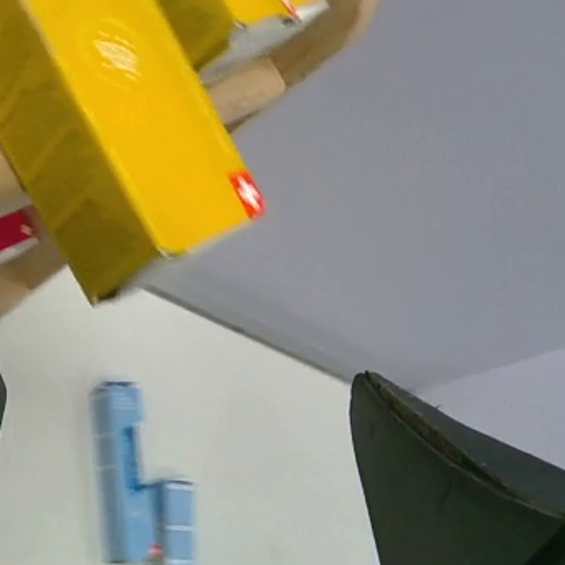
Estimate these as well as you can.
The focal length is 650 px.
Edge to edge, the blue carton located at 118,398 spans 4 cm.
Seen from the camera, of the yellow carton located at 91,98 and the blue carton located at 118,398 the further one is the blue carton.
The longest measurement of the blue carton located at 118,398 is around 16 cm.
The distance separating the blue carton located at 118,398 and the yellow carton located at 91,98 is roughly 51 cm.
